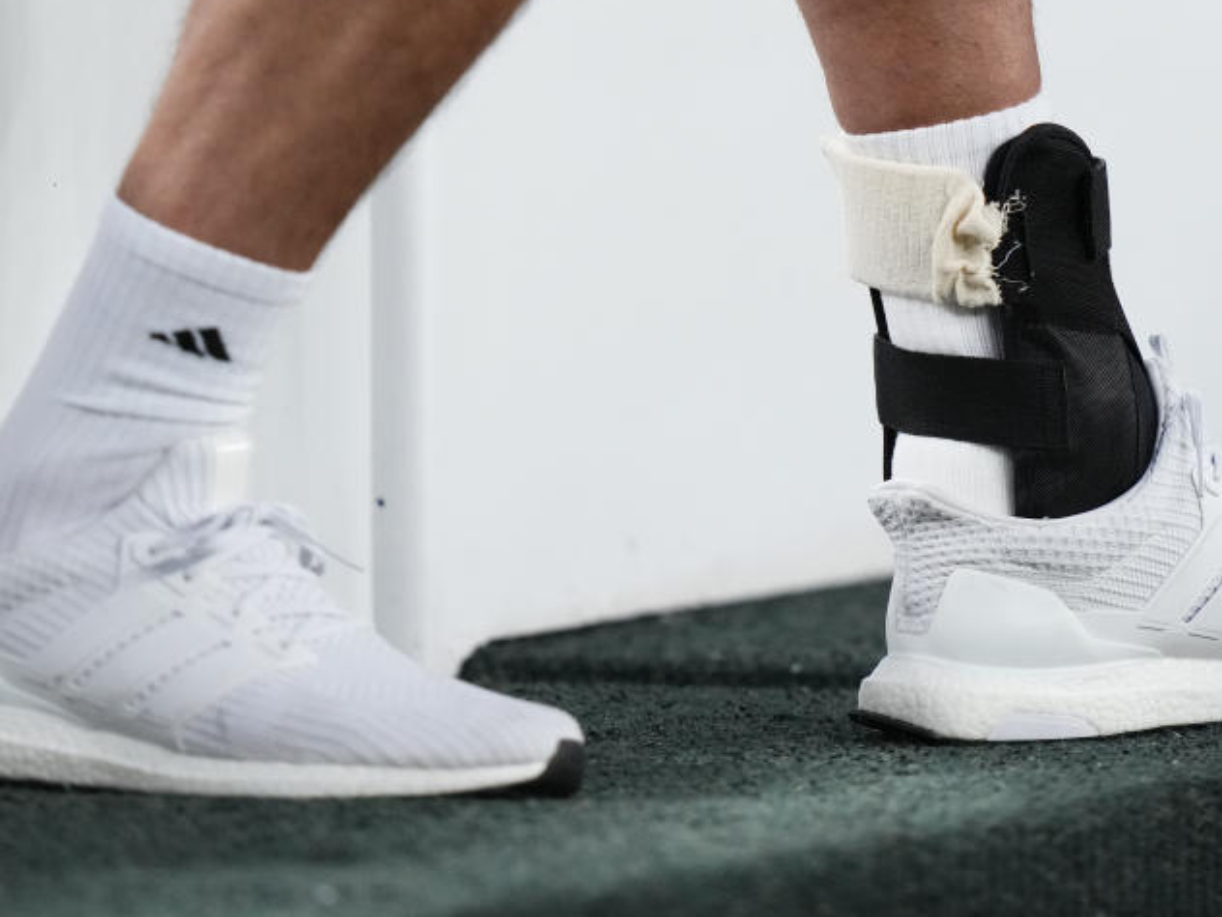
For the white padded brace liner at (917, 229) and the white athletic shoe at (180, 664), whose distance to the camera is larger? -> white padded brace liner
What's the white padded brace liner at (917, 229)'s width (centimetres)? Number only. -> 6.3
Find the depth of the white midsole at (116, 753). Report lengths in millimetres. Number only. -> 1270
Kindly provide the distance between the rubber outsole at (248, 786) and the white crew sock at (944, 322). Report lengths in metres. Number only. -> 0.391
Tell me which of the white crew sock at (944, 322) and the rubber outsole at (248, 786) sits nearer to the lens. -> rubber outsole
